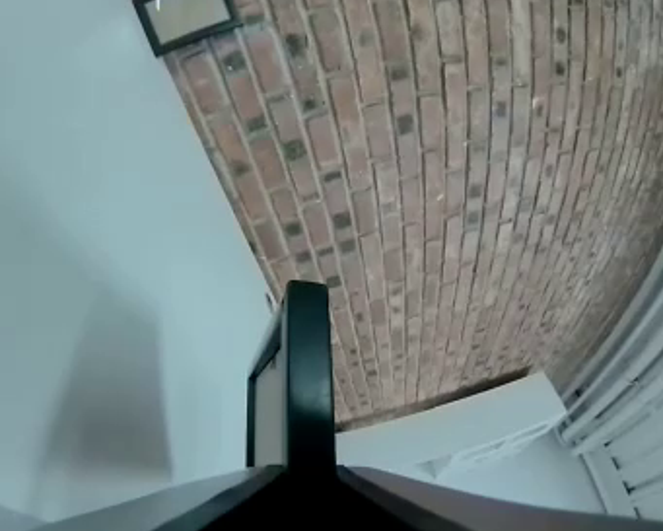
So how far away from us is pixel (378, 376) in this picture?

In camera coordinates, pixel (378, 376) has a depth of 1.198 meters.

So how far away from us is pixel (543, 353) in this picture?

In camera coordinates, pixel (543, 353) has a depth of 1.411 meters.

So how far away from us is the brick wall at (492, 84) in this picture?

In camera coordinates, the brick wall at (492, 84) has a depth of 0.588 meters.

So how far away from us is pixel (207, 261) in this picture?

In camera coordinates, pixel (207, 261) has a depth of 0.401 meters.

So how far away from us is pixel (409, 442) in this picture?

In camera coordinates, pixel (409, 442) has a depth of 1.258 meters.

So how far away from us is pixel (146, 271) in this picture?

In camera coordinates, pixel (146, 271) has a depth of 0.244 meters.

